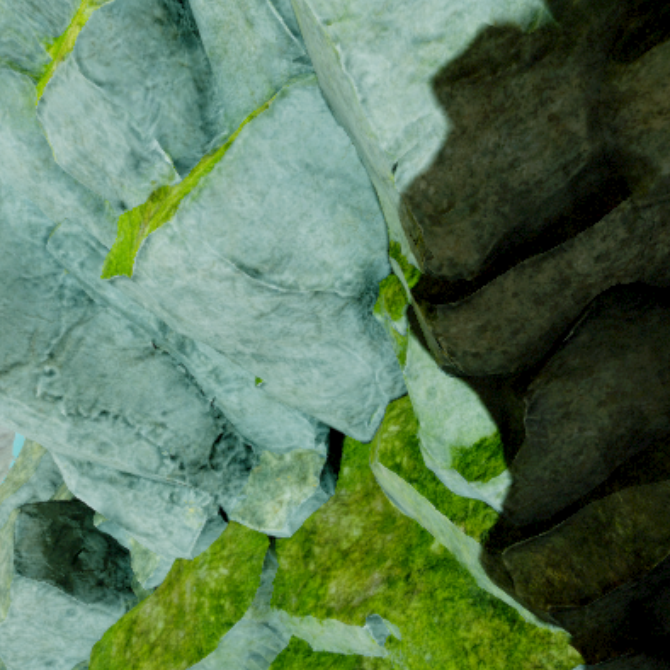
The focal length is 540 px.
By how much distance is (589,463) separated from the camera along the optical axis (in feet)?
12.3

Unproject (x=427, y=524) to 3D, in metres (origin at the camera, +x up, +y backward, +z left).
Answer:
(-1.82, -5.05, -0.87)

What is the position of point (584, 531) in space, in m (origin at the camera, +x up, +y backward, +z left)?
(-1.40, -3.82, -1.75)

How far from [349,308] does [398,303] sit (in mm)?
501

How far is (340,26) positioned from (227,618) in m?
5.70

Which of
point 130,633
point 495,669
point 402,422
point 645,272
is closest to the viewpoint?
point 645,272

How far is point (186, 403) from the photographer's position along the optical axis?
20.6ft

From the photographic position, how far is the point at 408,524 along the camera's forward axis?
5457mm

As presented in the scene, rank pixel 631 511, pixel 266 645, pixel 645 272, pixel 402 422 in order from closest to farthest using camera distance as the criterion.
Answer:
1. pixel 645 272
2. pixel 631 511
3. pixel 402 422
4. pixel 266 645

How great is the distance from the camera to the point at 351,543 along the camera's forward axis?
5.67 meters

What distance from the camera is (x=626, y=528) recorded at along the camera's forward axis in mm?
3714

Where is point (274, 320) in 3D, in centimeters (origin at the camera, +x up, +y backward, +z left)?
(10, -467, 53)

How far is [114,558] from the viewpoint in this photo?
25.1 feet

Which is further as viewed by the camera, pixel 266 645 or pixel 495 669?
pixel 266 645

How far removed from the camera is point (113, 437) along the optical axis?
5890 mm

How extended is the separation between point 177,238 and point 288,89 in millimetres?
1316

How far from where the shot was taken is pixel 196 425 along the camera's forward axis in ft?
20.8

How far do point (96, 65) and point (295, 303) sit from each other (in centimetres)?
217

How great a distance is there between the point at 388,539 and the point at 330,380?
1.77 m

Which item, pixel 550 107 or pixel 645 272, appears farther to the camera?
pixel 645 272

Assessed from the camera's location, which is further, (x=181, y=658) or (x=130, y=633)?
(x=130, y=633)

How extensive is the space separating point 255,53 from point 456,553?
4.33 metres

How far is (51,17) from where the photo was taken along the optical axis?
15.9 ft
